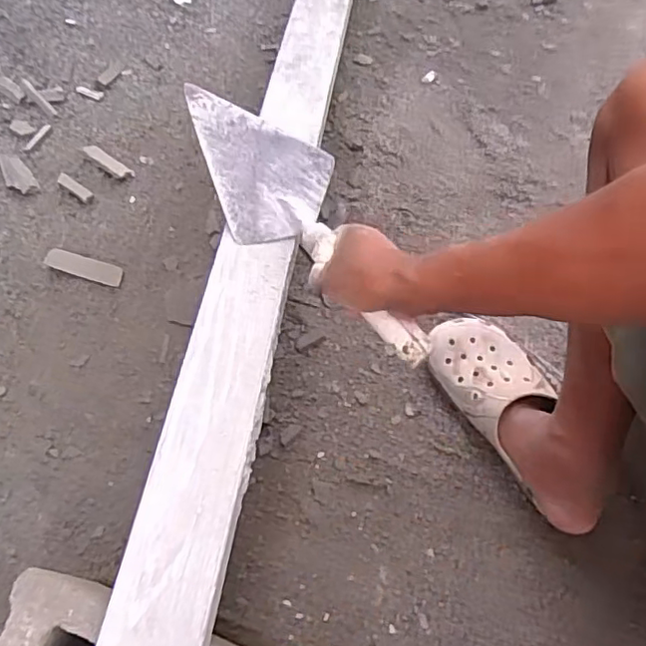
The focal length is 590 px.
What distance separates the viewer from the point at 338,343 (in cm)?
79.9

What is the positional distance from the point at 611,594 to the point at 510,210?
0.53 m

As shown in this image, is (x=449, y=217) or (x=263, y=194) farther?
(x=449, y=217)

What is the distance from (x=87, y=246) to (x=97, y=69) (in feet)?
1.27

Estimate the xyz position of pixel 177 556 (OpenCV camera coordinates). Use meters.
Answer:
(-0.114, 0.184, 0.465)

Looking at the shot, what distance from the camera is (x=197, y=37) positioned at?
3.646 ft

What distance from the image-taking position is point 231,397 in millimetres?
536

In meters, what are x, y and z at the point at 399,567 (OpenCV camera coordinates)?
(0.087, 0.279, 0.672)

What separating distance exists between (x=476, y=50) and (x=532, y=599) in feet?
2.97

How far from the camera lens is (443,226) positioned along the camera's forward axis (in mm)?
886

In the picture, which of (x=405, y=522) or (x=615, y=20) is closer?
(x=405, y=522)

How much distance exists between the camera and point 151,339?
0.79 metres

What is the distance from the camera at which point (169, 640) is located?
43.2cm

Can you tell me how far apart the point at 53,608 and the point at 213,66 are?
920mm

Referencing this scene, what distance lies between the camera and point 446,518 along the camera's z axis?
2.280 feet

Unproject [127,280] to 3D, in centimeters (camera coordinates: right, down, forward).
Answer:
(-27.6, -6.0, 83.2)

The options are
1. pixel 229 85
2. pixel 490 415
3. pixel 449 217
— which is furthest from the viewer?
pixel 229 85

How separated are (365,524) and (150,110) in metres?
0.76

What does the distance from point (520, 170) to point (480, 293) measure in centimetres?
57.8

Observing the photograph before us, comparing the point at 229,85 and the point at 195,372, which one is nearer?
the point at 195,372

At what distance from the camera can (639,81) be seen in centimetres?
47.9

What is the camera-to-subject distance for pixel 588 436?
0.61 m

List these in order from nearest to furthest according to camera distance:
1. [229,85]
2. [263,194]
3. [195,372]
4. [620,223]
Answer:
[620,223]
[195,372]
[263,194]
[229,85]
